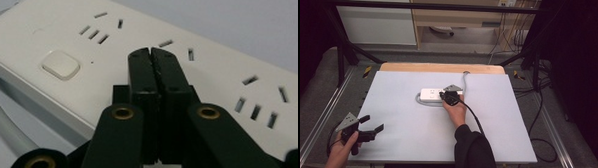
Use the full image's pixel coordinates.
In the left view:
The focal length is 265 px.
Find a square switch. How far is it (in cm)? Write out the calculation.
Position in the image: (60, 66)
Endpoints: (55, 75), (67, 55)
Span in pixels = √((67 − 55)² + (75 − 55)²) = 23 px
Physical span ≈ 1.1 cm
Distance from the camera = focal length × physical span / span in pixels = 265 × 1.1 / 23 = 12.7 cm
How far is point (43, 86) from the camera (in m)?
0.12
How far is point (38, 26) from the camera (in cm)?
14.5
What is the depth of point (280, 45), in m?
0.17
